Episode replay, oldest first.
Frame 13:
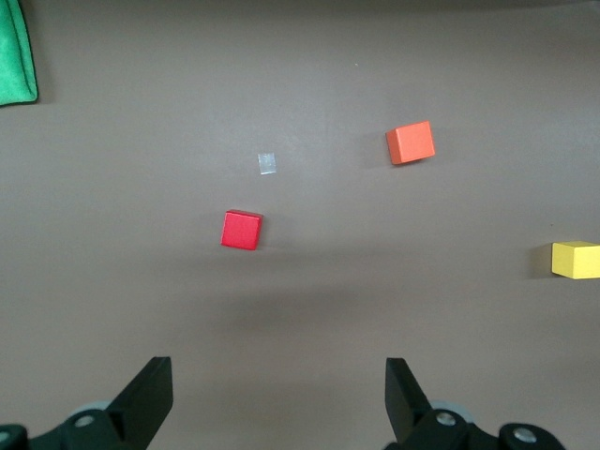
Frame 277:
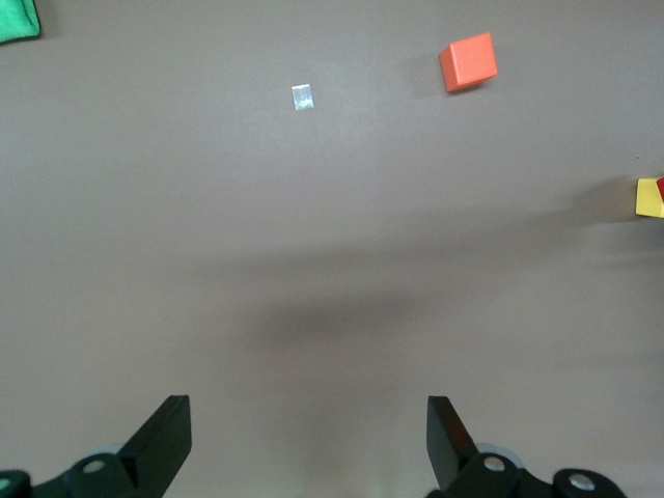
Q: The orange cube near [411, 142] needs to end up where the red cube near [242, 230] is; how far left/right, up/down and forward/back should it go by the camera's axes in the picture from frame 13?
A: 23.6 cm to the left; 12.2 cm down; 0.0 cm forward
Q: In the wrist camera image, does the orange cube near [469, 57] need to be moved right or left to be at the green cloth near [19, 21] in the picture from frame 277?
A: left
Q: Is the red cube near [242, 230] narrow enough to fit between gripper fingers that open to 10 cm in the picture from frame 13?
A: yes
